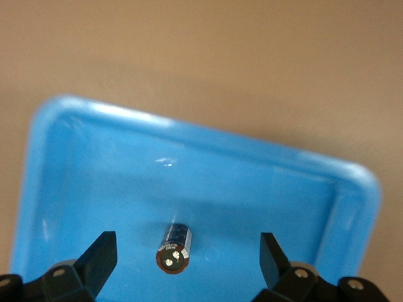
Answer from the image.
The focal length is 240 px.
What's the capacitor at (x=174, y=250)'s width?
2.6 cm

From the image, estimate how long the capacitor at (x=174, y=250) really is.
4.9 cm

How much distance separates the camera from the capacitor at (x=174, y=250)?
20.2 cm

